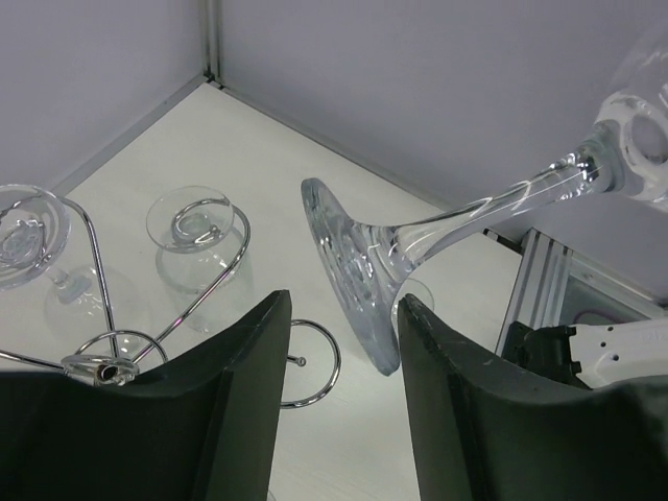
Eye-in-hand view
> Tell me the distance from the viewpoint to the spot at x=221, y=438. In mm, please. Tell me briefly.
The spot at x=221, y=438 is at a depth of 71 mm.
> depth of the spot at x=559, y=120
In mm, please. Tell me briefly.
The distance from the camera to the spot at x=559, y=120 is 611 mm.
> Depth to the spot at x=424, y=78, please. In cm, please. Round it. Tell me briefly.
In this image, the depth of the spot at x=424, y=78 is roughly 66 cm.
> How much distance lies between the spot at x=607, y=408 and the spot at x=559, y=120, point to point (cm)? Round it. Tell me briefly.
A string stretched from the spot at x=607, y=408 to the spot at x=559, y=120 would measure 69 cm.
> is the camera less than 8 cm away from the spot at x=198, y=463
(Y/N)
Y
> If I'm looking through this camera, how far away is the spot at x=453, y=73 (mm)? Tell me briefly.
The z-distance from the camera to the spot at x=453, y=73 is 637 mm.
